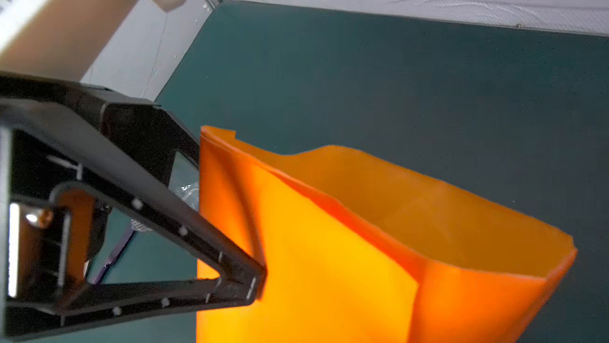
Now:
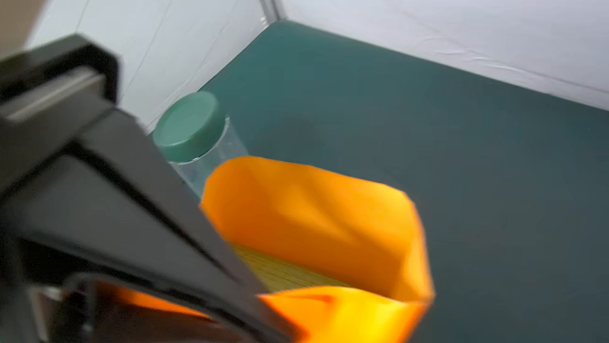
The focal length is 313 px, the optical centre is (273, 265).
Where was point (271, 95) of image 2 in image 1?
[223, 93]
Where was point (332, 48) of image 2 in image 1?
[278, 21]
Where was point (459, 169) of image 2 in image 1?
[418, 143]
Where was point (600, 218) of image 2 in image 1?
[585, 178]
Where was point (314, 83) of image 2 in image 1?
[263, 69]
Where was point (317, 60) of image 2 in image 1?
[264, 40]
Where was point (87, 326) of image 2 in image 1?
moved
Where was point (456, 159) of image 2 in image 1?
[414, 131]
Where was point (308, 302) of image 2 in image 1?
moved
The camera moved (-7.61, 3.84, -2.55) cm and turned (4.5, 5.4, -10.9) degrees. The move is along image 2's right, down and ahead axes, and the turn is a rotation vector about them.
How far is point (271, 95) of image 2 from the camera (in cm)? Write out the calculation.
Same point in image 1: (223, 93)
Lens distortion: small, but non-square pixels can throw off triangulation
Estimated depth: about 52.5 cm
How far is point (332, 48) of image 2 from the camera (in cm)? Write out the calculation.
Same point in image 1: (278, 21)
Lens distortion: small, but non-square pixels can throw off triangulation
Estimated depth: about 52.9 cm
